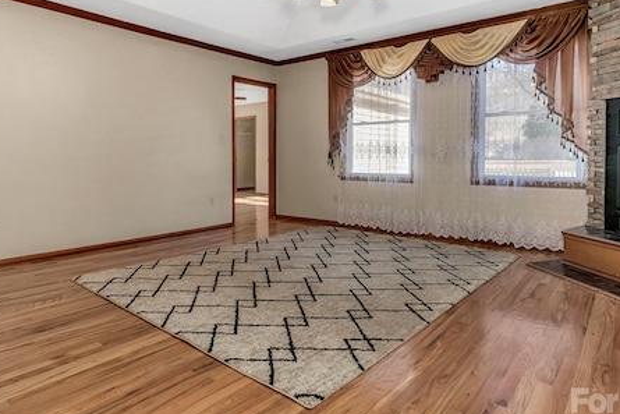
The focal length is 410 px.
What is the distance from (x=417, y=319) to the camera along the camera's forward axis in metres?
2.68

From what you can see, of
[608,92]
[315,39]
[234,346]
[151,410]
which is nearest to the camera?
[151,410]

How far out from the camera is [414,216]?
5.35 metres

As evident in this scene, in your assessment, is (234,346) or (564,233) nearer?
(234,346)

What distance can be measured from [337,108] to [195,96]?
201 centimetres

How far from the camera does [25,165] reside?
3687 mm

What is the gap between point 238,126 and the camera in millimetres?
11720

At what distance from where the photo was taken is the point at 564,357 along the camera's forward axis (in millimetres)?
2256

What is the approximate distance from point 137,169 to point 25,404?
11.2 feet

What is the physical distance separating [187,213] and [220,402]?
3872 mm

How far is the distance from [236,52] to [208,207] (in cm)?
229

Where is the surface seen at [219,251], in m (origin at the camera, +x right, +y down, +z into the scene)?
(-0.98, 0.47, 4.30)

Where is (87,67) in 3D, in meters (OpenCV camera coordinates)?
(-2.42, -1.51, 4.05)

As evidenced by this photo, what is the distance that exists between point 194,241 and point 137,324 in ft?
7.89

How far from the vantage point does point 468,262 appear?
13.4 ft

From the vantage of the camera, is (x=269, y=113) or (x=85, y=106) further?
(x=269, y=113)

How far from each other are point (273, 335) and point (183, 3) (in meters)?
3.62

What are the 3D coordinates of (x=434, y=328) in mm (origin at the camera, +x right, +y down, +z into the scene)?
(721, 710, 2582)

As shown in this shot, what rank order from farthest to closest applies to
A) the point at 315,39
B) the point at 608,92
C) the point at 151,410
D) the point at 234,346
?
the point at 315,39 > the point at 608,92 > the point at 234,346 > the point at 151,410

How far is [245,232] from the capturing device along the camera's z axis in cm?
550

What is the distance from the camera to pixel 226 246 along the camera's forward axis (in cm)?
459

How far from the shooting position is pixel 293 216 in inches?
259
